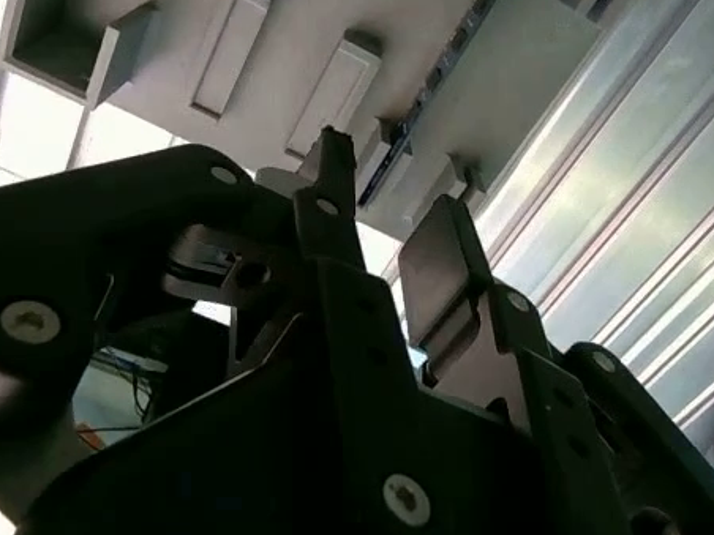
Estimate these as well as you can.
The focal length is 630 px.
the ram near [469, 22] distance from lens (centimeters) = 22.8
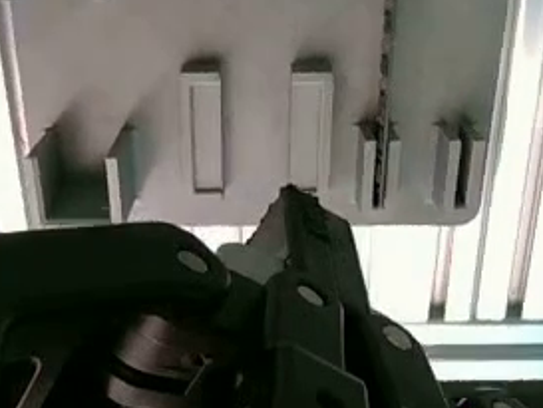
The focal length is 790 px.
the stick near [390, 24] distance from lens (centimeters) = 33.5
